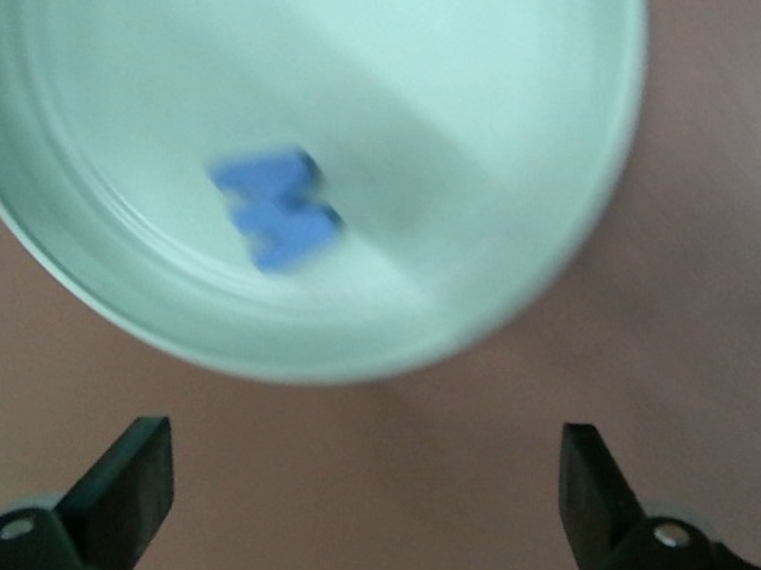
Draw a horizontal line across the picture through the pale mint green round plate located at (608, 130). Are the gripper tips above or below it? In the picture, the gripper tips are below the pale mint green round plate located at (608, 130).
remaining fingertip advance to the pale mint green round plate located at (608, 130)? Still 13 mm.
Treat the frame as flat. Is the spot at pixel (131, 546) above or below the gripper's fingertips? In the frame, the spot at pixel (131, 546) is below the gripper's fingertips.
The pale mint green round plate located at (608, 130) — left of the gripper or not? No.
